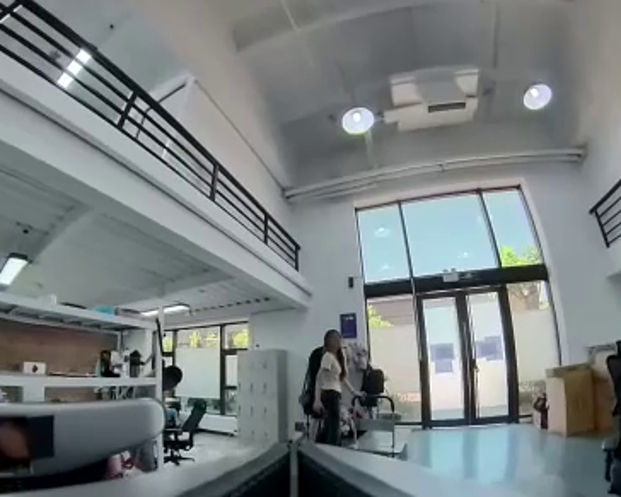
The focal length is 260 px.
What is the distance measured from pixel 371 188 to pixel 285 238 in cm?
216.3

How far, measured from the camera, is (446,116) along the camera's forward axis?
14.859ft

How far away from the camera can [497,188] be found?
5223 mm

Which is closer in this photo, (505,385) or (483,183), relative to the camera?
(505,385)

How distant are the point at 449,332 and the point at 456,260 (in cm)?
142.9

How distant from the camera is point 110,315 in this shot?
147.0cm

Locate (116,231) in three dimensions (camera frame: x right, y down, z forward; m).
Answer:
(-2.117, -0.293, 2.482)

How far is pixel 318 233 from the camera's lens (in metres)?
5.740

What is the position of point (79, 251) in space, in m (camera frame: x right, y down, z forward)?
(-2.959, -0.128, 2.670)

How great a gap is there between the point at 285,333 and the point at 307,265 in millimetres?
1514

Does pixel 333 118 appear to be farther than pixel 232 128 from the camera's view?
Yes

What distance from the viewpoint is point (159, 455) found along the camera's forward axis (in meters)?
1.379

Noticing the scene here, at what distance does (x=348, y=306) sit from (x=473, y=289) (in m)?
2.460

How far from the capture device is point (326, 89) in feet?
16.201

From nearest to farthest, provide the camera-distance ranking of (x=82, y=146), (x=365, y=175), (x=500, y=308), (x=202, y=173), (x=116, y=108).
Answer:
(x=82, y=146), (x=116, y=108), (x=202, y=173), (x=500, y=308), (x=365, y=175)

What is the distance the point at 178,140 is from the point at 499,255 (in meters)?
5.729

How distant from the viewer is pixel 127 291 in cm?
409.8

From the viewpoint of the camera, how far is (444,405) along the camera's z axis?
12.681 ft

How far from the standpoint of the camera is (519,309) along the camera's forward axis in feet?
13.595

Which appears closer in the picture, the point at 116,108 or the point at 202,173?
the point at 116,108

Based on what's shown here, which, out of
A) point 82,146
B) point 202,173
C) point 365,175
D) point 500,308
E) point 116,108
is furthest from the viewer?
point 365,175

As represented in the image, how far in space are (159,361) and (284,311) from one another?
3.607m

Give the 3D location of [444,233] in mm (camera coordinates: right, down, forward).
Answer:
(2760, -404, 5196)
